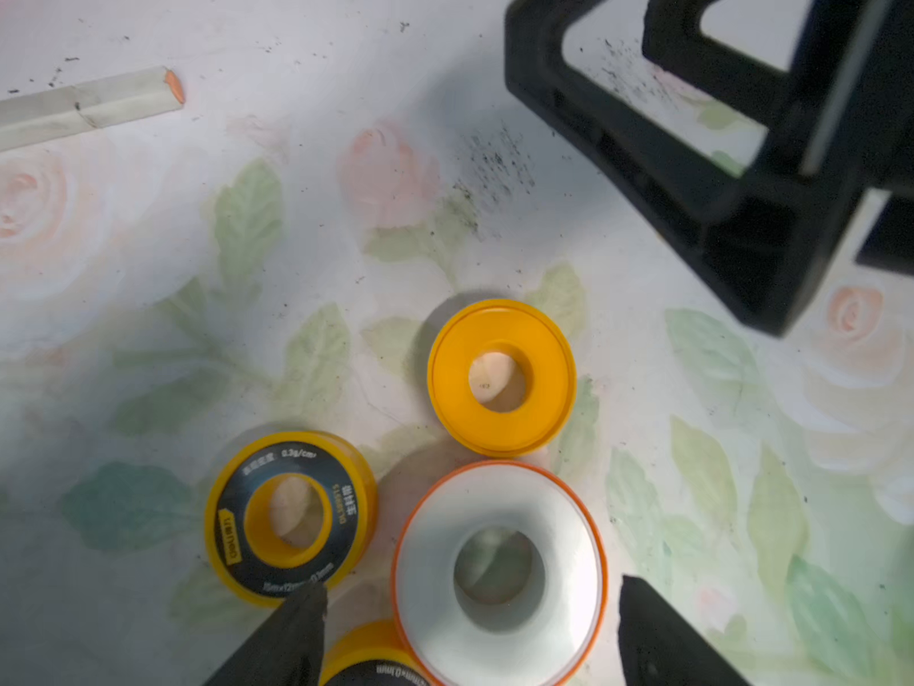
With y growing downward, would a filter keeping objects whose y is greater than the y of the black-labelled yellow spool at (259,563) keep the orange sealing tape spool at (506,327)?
No.
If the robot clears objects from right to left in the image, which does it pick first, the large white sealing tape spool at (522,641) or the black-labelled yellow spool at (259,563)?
The large white sealing tape spool.
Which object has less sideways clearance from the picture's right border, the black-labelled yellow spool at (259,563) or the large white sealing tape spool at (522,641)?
The large white sealing tape spool.
